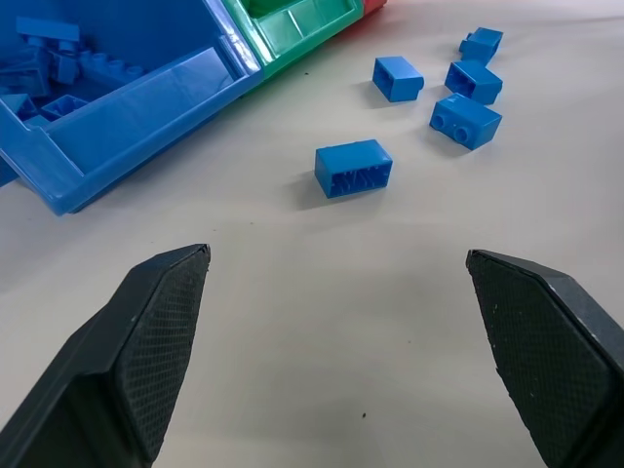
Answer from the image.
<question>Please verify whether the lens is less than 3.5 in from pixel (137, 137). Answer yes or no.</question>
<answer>no</answer>
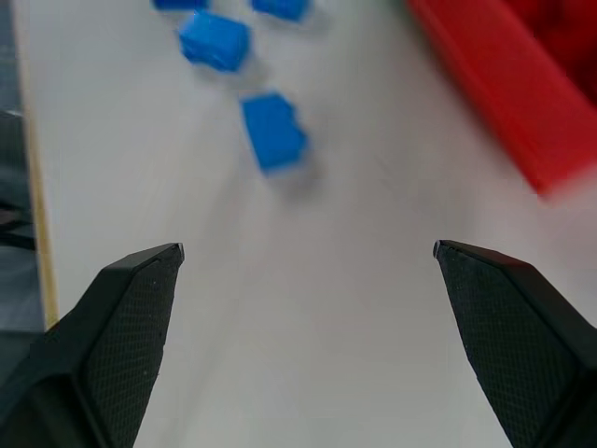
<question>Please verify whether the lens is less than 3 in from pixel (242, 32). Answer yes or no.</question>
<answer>no</answer>
